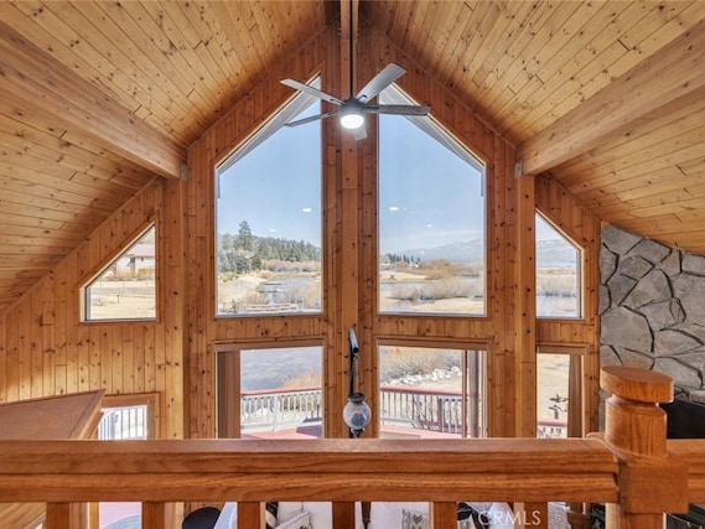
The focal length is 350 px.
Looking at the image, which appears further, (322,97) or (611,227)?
(611,227)

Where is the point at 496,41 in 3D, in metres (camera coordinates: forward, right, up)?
(3.29, 1.34, 2.09)

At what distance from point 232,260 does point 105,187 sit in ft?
5.27

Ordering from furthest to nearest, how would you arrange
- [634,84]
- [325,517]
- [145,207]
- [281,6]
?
1. [145,207]
2. [281,6]
3. [325,517]
4. [634,84]

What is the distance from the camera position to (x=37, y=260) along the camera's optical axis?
3900mm

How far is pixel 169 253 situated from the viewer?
14.2 ft

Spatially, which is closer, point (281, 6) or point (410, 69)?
point (281, 6)

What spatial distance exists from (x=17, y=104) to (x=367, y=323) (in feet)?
12.9

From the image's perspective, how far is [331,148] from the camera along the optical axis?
4757mm

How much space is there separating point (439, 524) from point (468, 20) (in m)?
3.99

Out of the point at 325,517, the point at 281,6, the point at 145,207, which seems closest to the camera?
the point at 325,517

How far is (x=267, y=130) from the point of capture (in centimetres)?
472

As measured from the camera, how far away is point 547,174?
4605 mm

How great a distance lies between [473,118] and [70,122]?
438cm

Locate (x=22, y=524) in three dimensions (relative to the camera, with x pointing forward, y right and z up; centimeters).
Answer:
(155, -150, -118)

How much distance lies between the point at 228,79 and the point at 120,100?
52.5 inches

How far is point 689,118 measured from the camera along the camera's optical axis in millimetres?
2702

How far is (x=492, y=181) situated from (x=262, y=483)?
4745mm

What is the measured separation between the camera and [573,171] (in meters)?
4.20

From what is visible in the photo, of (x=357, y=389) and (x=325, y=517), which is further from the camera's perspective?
(x=357, y=389)

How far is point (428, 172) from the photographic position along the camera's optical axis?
4.82m

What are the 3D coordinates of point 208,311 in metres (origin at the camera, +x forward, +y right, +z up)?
(4.45, -1.86, -0.61)

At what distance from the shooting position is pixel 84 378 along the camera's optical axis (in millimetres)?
4185
